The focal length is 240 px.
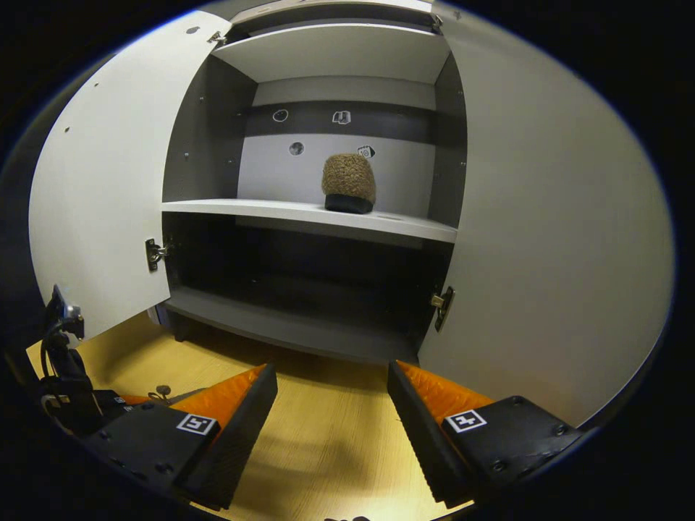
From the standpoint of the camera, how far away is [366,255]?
21.71 inches

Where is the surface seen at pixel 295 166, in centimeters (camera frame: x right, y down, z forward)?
(-12.2, -26.1, 51.1)

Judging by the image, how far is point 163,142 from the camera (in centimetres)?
25.2

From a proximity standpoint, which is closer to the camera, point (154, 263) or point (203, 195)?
point (154, 263)

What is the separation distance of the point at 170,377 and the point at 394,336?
1.362 feet

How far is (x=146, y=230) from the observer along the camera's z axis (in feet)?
0.892

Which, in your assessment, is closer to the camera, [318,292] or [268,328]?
[268,328]

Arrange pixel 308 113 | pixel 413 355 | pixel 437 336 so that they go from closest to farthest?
1. pixel 437 336
2. pixel 413 355
3. pixel 308 113

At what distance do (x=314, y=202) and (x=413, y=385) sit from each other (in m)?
0.498

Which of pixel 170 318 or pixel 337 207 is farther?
pixel 170 318

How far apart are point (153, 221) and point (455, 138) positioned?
0.540 meters

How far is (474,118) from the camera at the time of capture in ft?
0.632

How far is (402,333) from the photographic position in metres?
0.350

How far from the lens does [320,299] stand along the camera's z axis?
44.6cm

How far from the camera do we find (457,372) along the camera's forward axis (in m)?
0.186

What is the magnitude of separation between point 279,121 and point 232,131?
0.410ft

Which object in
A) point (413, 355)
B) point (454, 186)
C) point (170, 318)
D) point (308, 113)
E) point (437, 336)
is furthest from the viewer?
point (308, 113)

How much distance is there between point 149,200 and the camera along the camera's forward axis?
0.867ft

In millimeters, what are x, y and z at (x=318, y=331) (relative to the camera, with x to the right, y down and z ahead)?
(-43, 123, 333)

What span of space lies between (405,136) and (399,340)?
19.39 inches

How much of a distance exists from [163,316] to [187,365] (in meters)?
0.172

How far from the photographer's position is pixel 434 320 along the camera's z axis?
0.914ft

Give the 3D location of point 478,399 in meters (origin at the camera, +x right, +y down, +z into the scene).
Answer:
(0.067, 0.076, 0.079)
